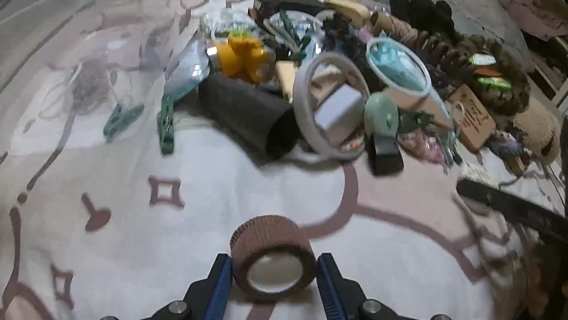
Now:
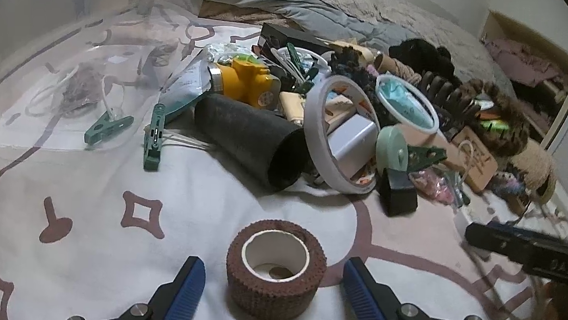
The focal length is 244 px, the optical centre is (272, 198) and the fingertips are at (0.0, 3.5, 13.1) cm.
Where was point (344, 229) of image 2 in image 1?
[333, 191]
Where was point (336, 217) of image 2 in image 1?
[326, 181]
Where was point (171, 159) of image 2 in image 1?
[184, 141]
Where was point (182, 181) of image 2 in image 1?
[195, 160]
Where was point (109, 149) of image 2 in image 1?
[127, 138]
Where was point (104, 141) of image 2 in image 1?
[121, 131]
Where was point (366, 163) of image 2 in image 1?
[356, 128]
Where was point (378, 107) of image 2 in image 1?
[368, 73]
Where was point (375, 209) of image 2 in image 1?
[363, 170]
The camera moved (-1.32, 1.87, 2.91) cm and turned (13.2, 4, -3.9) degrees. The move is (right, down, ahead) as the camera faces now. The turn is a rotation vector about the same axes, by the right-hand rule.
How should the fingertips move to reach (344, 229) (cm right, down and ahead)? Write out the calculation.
Match in image 1: (333, 191)
Lens distortion: small
With the camera's turn undone = (333, 191) rotated by (-13.2, -4, 3.9) degrees = (315, 251)
Parallax in x = 315 − 344 = -29 px
Pixels from centre = 315 − 272 = 43 px
Depth = (focal length × move right − pixels from centre × move ahead) ÷ parallax = (244 × (-1.32) − 43 × 2.91) ÷ (-29) = (-322.08 − 125.13) ÷ (-29) = -447.21 ÷ (-29) = 15.4 cm
Right of the camera ≈ 4.7 cm
Down from the camera ≈ 2.0 cm
From the fingertips = (right, down, depth) − fingertips = (4.7, 2.0, 15.4) − (0.0, 3.5, 13.1) = (4.7, -1.5, 2.3) cm
If I closed now, would that point be between the fingertips? no
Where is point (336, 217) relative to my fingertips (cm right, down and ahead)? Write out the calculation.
Match in image 1: (326, 181)
Lens distortion: small
With the camera's turn undone = (326, 181) rotated by (-13.2, -4, 3.9) degrees = (308, 241)
Parallax in x = 308 − 336 = -28 px
Pixels from centre = 308 − 272 = 36 px
Depth = (focal length × move right − pixels from centre × move ahead) ÷ parallax = (244 × (-1.32) − 36 × 2.91) ÷ (-28) = (-322.08 − 104.76) ÷ (-28) = -426.84 ÷ (-28) = 15.2 cm
Right of the camera = (x − centre x) × depth ÷ focal length = (336 − 272) × 15.2 ÷ 244 = 4.0 cm
Down from the camera = (y − centre y) × depth ÷ focal length = (217 − 198) × 15.2 ÷ 244 = 1.2 cm
From the fingertips = (right, down, depth) − fingertips = (4.0, 1.2, 15.2) − (0.0, 3.5, 13.1) = (4.0, -2.3, 2.1) cm
If I closed now, would that point be between the fingertips? no
